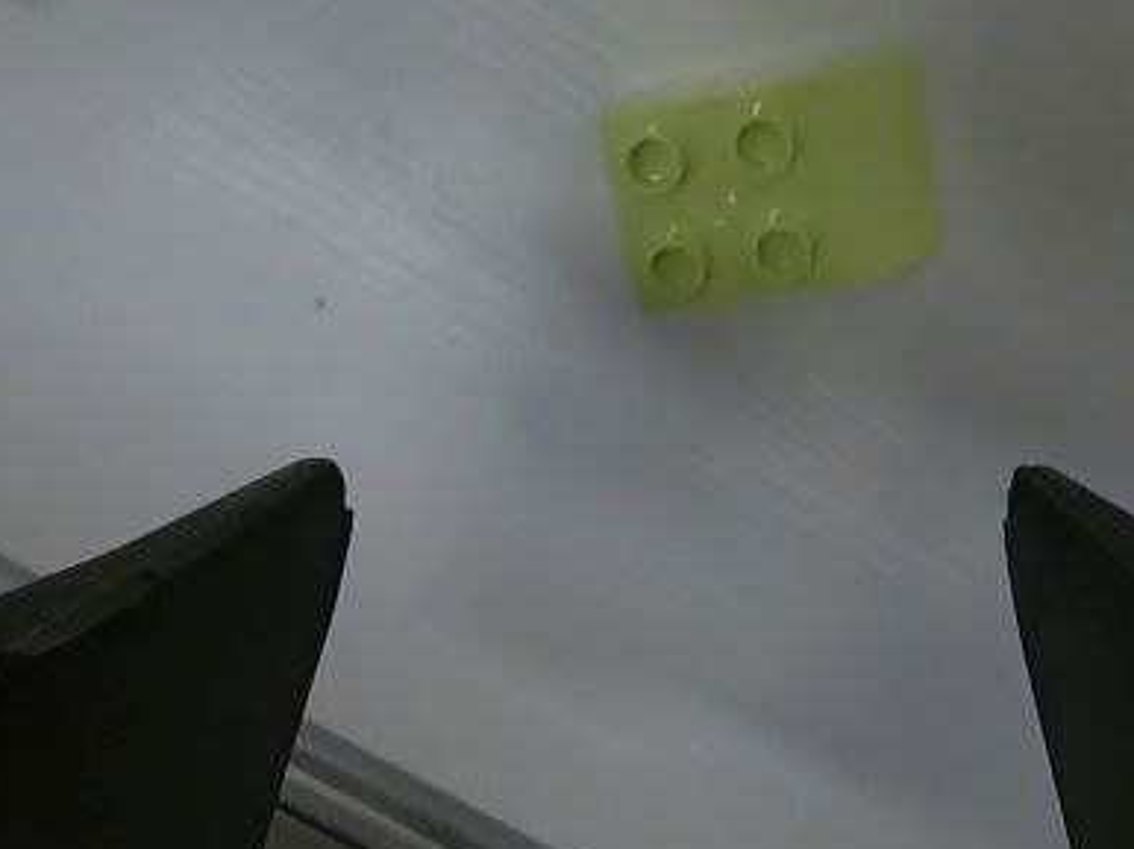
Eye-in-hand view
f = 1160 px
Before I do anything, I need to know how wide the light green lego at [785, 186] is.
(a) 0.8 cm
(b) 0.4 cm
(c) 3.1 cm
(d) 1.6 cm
c
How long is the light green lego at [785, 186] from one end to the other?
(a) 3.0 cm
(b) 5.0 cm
b
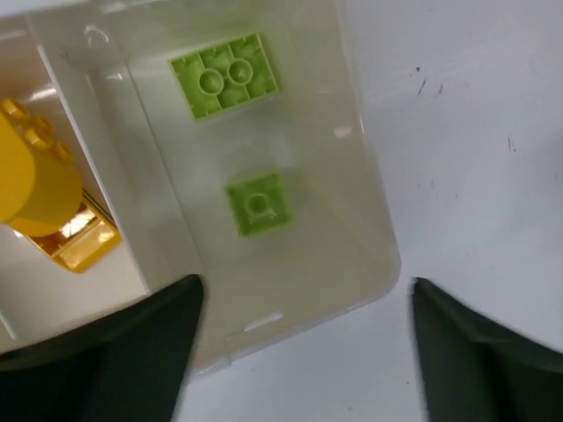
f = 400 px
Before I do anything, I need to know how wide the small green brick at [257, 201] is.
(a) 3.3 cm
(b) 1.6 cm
a
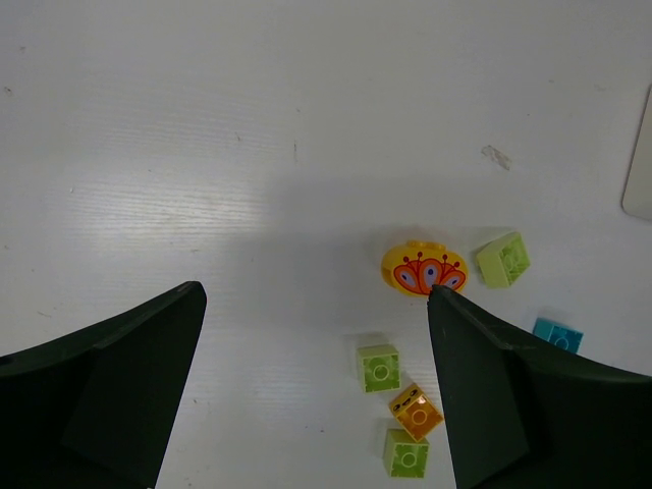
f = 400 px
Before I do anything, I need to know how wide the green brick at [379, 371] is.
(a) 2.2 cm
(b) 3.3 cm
b
